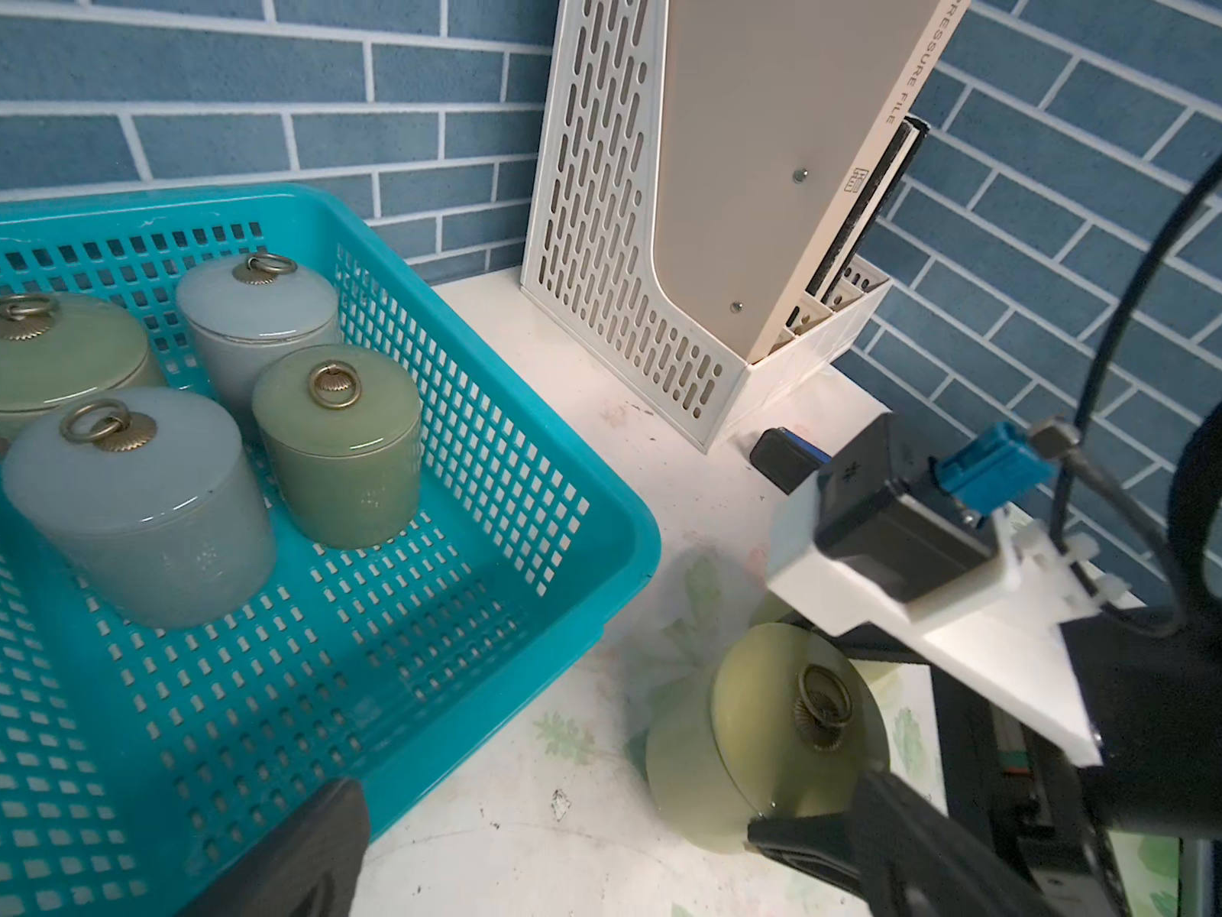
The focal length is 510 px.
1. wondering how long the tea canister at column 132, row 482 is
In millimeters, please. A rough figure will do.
109 mm.
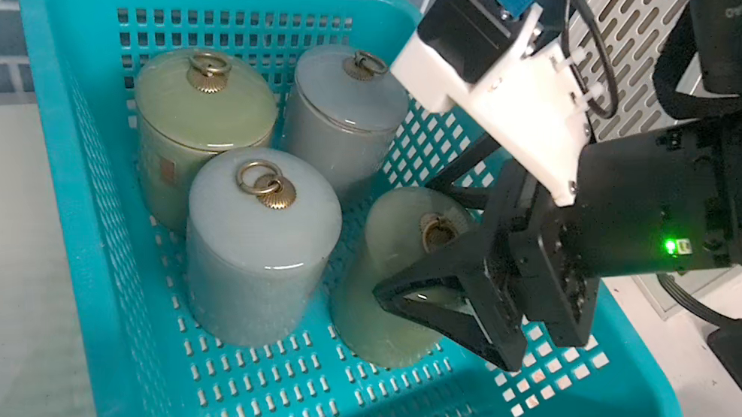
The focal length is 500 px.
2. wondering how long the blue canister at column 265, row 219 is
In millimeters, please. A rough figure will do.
111 mm.
